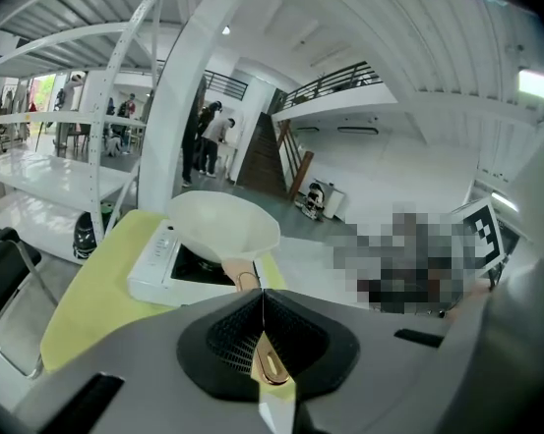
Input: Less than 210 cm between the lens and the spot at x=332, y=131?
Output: No.
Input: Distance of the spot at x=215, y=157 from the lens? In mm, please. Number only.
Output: 2782
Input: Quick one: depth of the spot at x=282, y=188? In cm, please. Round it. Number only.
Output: 370
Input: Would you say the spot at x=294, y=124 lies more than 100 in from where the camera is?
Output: Yes.
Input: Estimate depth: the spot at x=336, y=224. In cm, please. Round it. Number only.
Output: 334
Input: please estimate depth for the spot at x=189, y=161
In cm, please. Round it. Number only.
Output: 181
